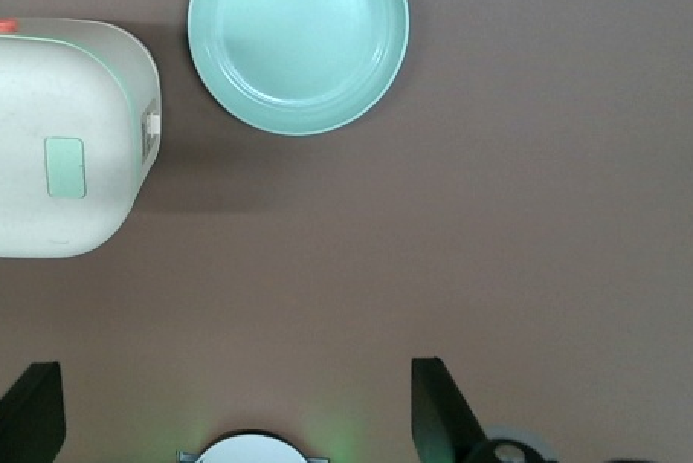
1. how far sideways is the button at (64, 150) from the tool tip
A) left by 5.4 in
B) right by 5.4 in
A
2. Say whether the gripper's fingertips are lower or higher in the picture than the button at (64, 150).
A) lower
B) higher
A
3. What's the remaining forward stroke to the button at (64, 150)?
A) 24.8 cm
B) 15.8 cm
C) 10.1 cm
A
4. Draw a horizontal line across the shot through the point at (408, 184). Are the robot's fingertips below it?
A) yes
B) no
A
